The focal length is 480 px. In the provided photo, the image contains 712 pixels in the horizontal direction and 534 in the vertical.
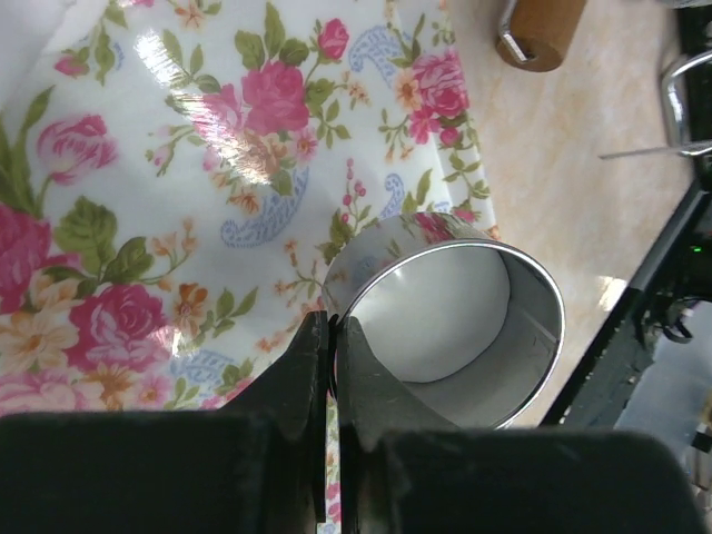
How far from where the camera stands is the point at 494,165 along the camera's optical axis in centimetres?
25.3

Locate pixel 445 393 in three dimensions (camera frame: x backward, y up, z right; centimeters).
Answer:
(-16.1, -4.2, 2.9)

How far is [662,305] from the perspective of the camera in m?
0.49

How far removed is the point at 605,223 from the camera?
14.51 inches

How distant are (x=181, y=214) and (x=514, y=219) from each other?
0.20m

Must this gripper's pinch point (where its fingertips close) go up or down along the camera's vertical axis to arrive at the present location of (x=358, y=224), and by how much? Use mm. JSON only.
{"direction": "up", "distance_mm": 37}

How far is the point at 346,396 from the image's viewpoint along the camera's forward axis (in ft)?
0.28

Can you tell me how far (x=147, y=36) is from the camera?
0.412ft

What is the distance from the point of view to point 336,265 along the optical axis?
0.15 metres

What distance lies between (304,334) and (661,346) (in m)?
0.56

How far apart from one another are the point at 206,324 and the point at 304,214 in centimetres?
5.2

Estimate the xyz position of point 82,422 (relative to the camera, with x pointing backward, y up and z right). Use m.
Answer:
(-0.033, -0.011, -0.019)

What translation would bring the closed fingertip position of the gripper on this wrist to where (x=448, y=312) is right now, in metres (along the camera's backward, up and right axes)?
(-0.008, 0.005, 0.037)

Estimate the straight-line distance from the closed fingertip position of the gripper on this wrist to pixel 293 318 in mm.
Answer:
38

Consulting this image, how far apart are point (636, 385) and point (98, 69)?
57.2 cm

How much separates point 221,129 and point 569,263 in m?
0.28

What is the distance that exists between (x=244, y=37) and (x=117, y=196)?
6.1 centimetres

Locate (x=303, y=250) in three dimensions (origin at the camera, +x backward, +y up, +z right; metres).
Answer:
(-0.179, 0.006, -0.020)

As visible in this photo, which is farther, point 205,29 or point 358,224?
point 358,224

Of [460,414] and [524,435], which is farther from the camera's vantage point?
[460,414]

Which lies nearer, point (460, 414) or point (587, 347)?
point (460, 414)

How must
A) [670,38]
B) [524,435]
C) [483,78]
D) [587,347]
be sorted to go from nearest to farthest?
[524,435] → [483,78] → [670,38] → [587,347]

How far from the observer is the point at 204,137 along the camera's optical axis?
143mm

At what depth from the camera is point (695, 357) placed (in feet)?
2.23

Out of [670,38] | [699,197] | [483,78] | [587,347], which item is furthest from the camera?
[699,197]

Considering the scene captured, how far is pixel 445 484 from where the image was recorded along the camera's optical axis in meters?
0.03

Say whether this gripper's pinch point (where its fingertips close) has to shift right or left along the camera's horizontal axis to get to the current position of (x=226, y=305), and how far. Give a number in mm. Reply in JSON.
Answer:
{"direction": "left", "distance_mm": 37}
